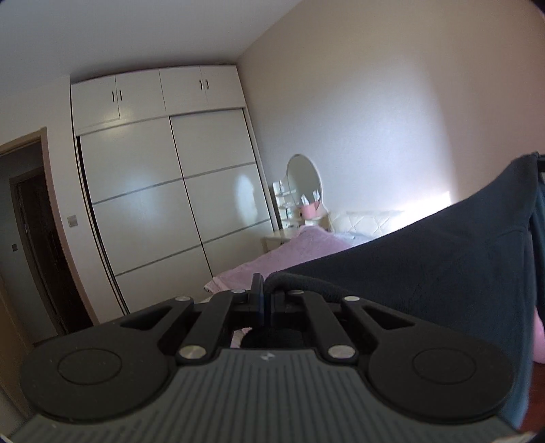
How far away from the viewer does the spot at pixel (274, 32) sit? The depth is 1.91 m.
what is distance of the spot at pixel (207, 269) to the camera Its depth is about 2.31 m.
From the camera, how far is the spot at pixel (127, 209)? The depth is 1.92 m.
